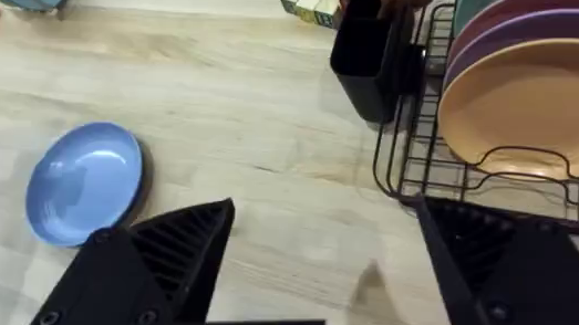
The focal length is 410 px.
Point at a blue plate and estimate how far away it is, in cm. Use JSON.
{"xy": [85, 182], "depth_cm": 56.7}
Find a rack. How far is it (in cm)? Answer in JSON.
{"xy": [536, 186], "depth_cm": 42.8}
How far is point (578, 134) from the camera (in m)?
0.374
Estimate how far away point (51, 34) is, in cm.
70.8
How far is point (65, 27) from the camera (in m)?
0.706
